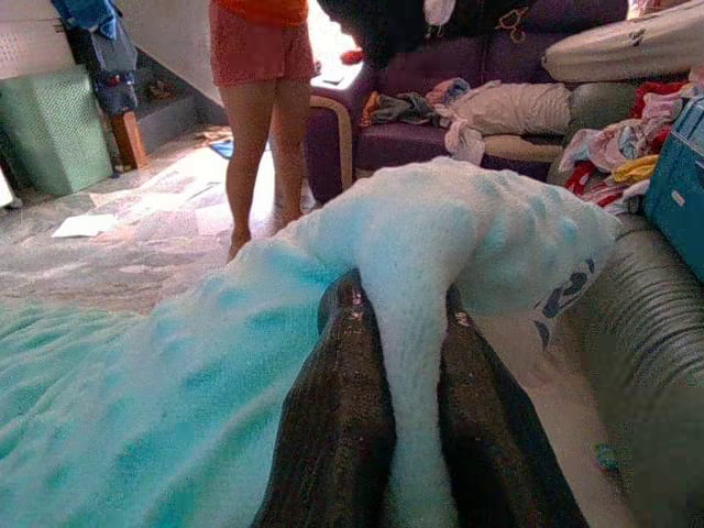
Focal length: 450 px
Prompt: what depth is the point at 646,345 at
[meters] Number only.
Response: 0.758

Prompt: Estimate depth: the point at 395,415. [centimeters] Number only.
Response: 6.4

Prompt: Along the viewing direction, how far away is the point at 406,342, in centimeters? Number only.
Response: 6.9

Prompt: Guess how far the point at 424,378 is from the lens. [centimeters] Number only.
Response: 6.6

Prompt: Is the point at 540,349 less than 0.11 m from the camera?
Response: No

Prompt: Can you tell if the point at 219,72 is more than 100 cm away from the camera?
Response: Yes

